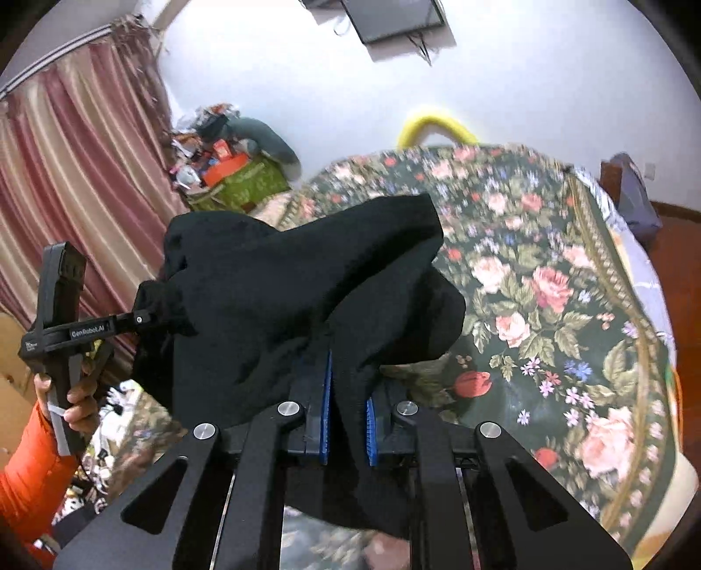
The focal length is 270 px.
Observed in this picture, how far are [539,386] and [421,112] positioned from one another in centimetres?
134.0

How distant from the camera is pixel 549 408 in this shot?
5.63 inches

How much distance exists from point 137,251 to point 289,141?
3.884ft

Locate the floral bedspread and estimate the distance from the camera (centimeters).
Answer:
(547,285), 21.5 centimeters

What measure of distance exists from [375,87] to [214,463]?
146.8 cm

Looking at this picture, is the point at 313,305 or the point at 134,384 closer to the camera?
the point at 313,305

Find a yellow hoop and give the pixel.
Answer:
(433,125)

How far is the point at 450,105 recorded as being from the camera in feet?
3.245

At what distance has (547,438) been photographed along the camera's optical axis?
133 millimetres

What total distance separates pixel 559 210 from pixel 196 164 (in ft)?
6.503

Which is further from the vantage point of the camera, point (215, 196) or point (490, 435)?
point (215, 196)

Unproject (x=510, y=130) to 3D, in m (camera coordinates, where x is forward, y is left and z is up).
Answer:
(0.931, -0.793, 0.762)

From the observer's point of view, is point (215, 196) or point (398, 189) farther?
point (215, 196)

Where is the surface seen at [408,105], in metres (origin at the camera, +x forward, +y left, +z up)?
(1.072, -0.321, 0.909)

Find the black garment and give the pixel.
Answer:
(298,290)

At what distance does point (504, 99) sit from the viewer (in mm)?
835

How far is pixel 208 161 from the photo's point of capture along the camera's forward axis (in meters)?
1.451

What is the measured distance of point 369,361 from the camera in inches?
3.98

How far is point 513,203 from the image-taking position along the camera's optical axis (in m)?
0.410

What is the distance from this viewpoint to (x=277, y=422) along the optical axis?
6.9 centimetres
